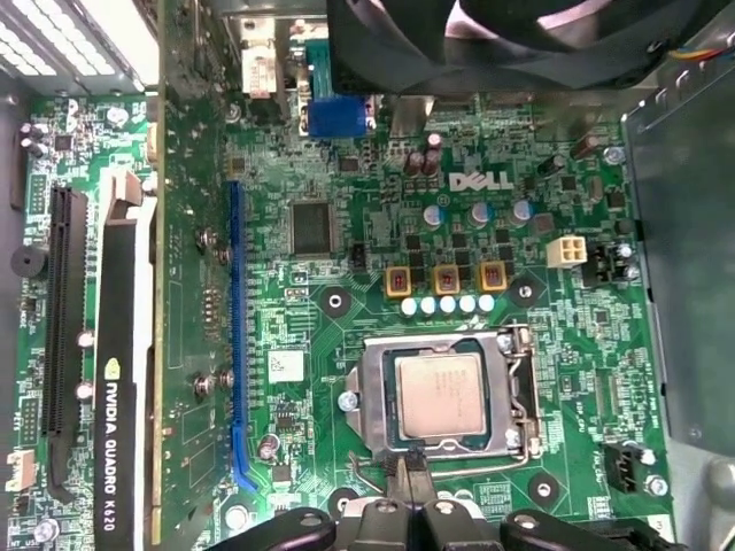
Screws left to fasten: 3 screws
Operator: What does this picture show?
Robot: It shows the inside of an open desktop computer, with a green Dell motherboard, an exposed processor, an NVIDIA graphics card and a black fan, and a gripper at the bottom edge.
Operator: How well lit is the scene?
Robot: The scene is brightly lit, with the motherboard clearly visible and a glaring bright patch at the top left.
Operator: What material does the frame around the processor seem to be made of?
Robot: The frame seems to be made of silvery metal.
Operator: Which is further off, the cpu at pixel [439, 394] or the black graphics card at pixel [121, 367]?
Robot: cpu
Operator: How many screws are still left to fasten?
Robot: There are 3 screws left to fasten.
